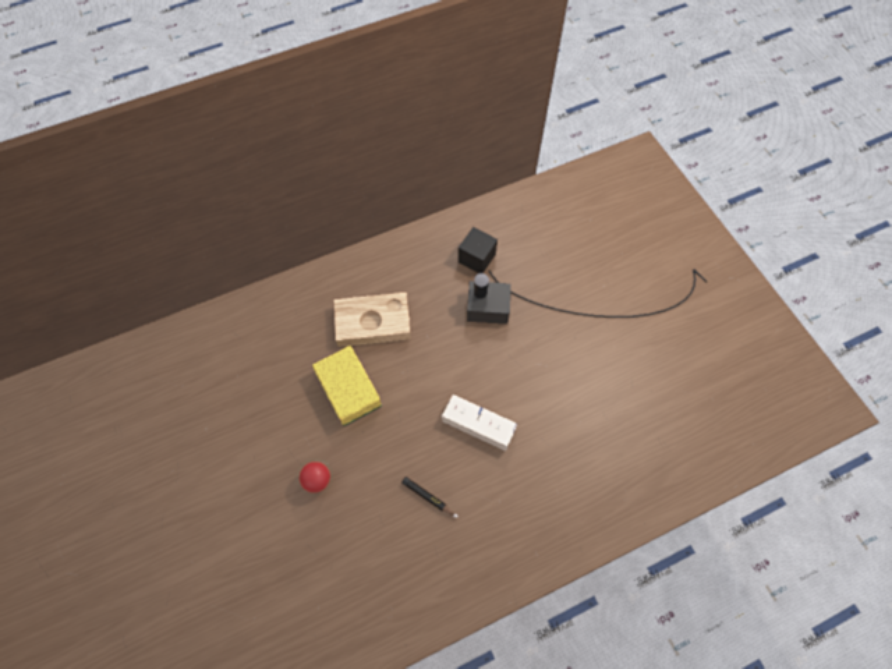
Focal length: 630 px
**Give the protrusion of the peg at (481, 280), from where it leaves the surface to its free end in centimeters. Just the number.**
3.7

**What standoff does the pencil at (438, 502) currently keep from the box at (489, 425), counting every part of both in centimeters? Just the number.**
9.1

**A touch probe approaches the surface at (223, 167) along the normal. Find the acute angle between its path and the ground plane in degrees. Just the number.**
0

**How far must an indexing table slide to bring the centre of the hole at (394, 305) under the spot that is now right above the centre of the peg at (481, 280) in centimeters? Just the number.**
12.8

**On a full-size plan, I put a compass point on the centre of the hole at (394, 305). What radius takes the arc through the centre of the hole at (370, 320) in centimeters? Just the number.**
4.2

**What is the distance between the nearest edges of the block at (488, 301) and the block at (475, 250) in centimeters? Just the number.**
3.2

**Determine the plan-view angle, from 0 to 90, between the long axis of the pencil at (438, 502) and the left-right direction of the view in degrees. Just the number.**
34

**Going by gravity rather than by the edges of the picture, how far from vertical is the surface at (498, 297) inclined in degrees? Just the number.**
90

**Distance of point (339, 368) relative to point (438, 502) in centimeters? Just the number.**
22.7

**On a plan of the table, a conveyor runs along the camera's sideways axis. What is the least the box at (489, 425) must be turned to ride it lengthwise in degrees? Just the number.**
26

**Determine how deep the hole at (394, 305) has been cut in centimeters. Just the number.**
0.8

